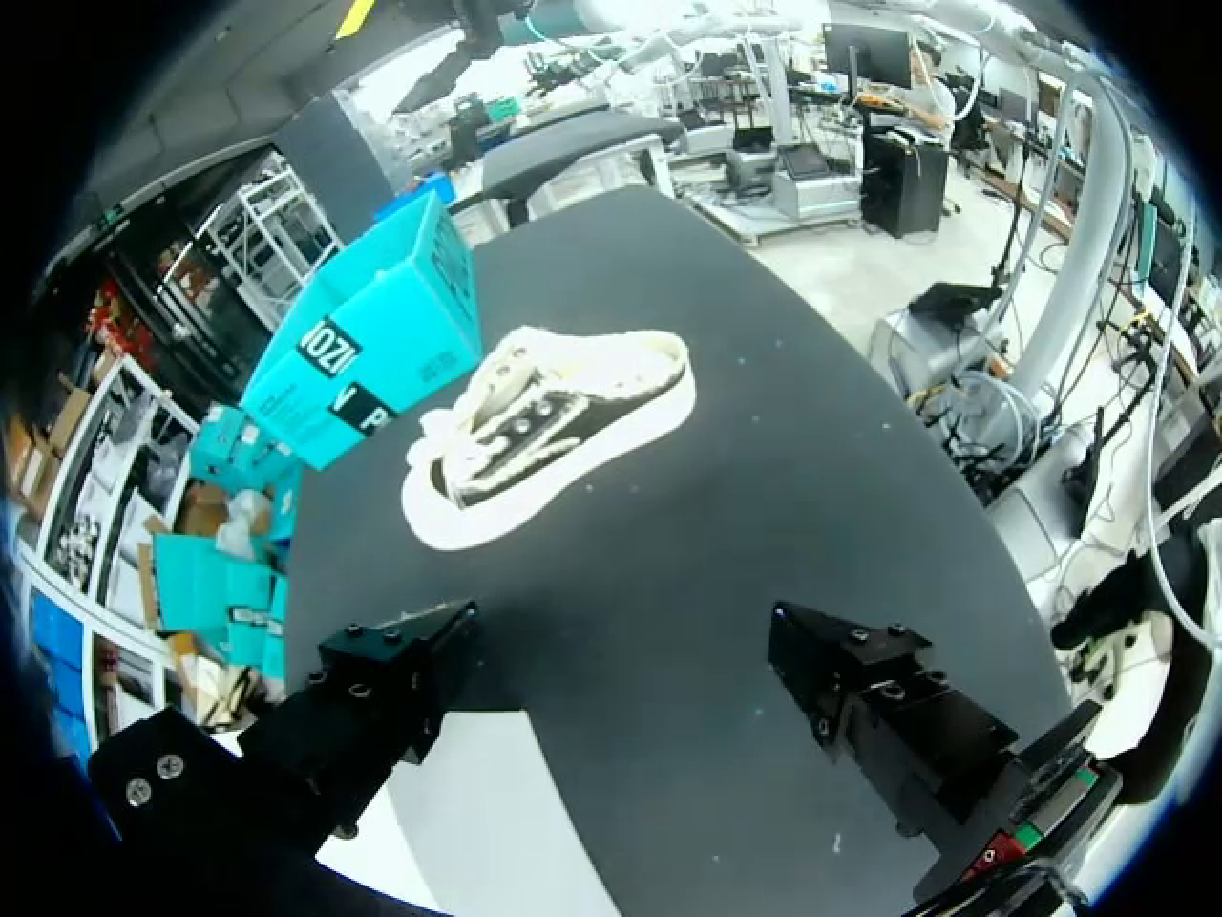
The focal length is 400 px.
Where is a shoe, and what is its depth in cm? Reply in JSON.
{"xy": [554, 405], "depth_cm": 24.6}
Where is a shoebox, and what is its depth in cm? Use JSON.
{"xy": [379, 333], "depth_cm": 34.6}
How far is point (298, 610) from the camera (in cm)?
32.8
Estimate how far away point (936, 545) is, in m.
0.216
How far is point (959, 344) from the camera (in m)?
0.749
